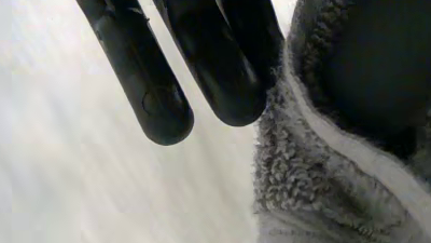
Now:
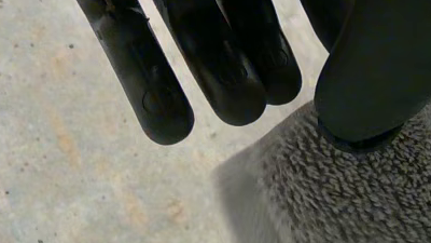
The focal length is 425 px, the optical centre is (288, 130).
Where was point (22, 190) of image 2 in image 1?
out of view
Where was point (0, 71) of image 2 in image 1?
out of view
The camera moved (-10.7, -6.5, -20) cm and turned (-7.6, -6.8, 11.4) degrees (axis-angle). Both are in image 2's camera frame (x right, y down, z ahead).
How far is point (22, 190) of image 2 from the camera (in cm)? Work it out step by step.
Same point in image 1: out of view, so can't triangulate
Depth: about 65.8 cm
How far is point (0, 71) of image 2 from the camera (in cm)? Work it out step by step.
Same point in image 1: out of view, so can't triangulate
Depth: about 69.6 cm
